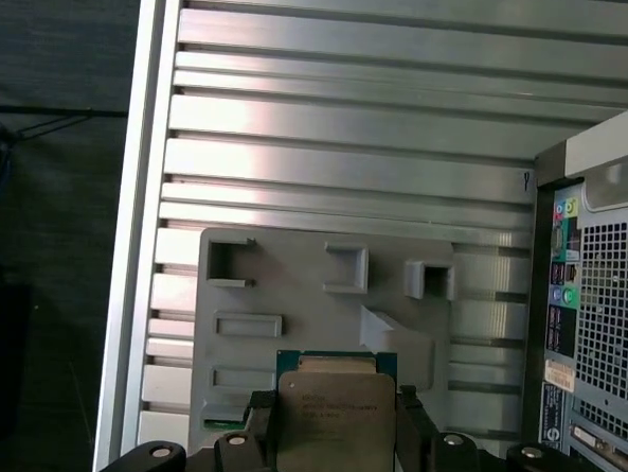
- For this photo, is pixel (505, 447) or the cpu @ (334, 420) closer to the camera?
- the cpu @ (334, 420)
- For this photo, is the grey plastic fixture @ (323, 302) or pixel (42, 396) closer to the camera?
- the grey plastic fixture @ (323, 302)
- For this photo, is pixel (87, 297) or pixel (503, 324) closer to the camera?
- pixel (503, 324)
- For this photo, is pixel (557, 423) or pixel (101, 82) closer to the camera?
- pixel (557, 423)
